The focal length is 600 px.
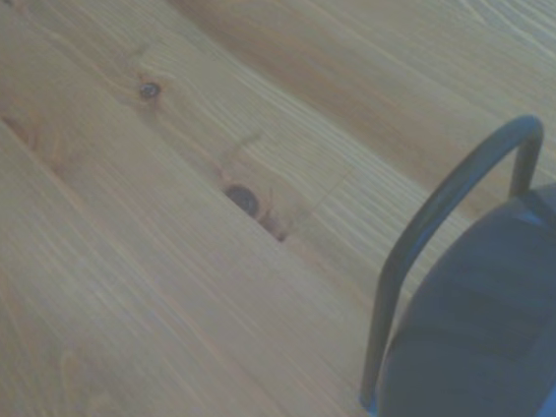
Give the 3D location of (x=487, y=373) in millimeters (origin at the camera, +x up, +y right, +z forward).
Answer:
(-32, 40, 116)

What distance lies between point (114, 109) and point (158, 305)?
104 millimetres

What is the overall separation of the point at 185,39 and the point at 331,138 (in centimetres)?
9.6

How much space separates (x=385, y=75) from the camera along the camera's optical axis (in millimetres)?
278

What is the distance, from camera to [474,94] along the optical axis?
0.27 meters

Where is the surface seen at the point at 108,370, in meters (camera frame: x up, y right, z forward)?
(-0.066, -0.069, 0.248)

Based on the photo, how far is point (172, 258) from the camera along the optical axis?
262mm

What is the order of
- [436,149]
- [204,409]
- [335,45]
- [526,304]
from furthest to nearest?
[335,45], [436,149], [204,409], [526,304]

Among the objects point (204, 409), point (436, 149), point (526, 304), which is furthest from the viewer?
point (436, 149)

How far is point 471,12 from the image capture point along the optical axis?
28.2 cm

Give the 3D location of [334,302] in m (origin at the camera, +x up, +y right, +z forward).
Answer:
(-0.038, 0.022, 0.241)

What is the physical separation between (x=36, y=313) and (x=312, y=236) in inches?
4.86

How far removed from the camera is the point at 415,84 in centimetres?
27.3

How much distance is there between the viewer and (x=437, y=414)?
0.409 feet

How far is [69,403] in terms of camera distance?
24.6 cm

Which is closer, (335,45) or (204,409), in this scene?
(204,409)

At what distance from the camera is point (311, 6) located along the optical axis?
0.30m

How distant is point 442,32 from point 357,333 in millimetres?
145

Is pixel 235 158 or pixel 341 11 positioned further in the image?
pixel 341 11

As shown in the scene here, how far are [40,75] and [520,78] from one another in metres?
0.23

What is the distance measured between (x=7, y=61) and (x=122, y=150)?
3.66 inches

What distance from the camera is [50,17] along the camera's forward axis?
1.081 feet
